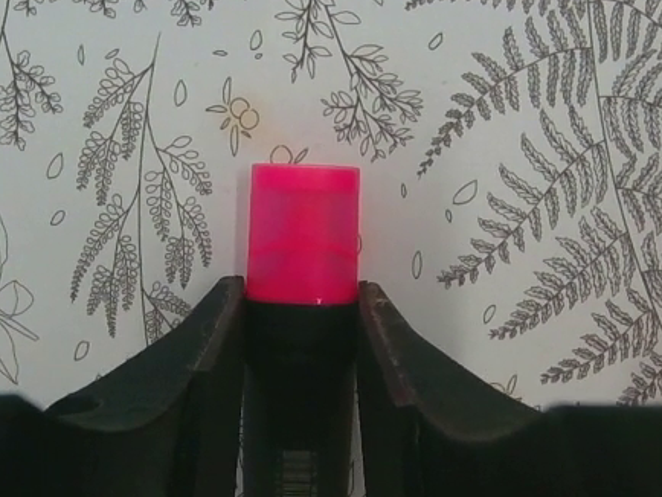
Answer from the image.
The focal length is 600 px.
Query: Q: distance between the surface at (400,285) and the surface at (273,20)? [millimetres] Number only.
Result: 75
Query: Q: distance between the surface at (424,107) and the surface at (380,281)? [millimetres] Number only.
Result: 46
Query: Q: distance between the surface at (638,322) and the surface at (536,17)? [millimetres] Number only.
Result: 84
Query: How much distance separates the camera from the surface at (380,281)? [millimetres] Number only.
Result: 155
